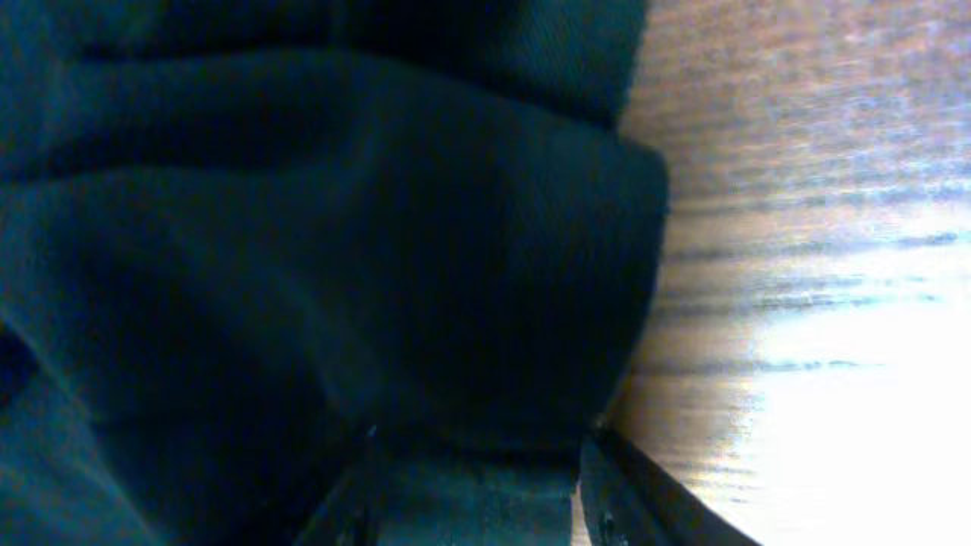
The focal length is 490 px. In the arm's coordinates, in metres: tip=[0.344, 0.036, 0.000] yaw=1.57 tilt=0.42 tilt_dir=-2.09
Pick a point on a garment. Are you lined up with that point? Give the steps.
Garment: pixel (331, 199)
Spot straight below the gripper: (481, 450)
Gap right in the picture ≈ -0.025 m
Gap up in the picture ≈ 0.048 m
Picture right, in the arm's axes = (cos(yaw), sin(yaw)) = (cos(1.57), sin(1.57)) = (0.001, 1.000)
Picture up, in the arm's axes = (-sin(yaw), cos(yaw)) = (-1.000, 0.001)
Move = gap right · picture right + gap up · picture up = -0.025 · (0.001, 1.000) + 0.048 · (-1.000, 0.001) = (-0.048, -0.025) m
Goal = tip + move = (0.344, 0.036) + (-0.048, -0.025) = (0.296, 0.011) m
Distance to move = √((-0.048)² + (-0.025)²) = 0.054 m
Lined up (within 0.02 m)? 0.054 ≥ 0.02, so no
